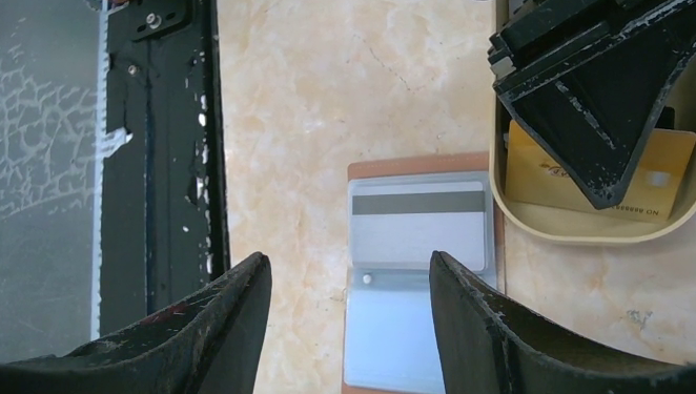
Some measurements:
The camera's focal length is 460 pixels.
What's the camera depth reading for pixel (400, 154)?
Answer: ~32 cm
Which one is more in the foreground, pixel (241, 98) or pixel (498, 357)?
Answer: Pixel (498, 357)
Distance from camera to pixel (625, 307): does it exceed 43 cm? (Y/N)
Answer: N
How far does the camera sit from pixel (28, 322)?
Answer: ~42 cm
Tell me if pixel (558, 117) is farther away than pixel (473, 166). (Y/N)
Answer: N
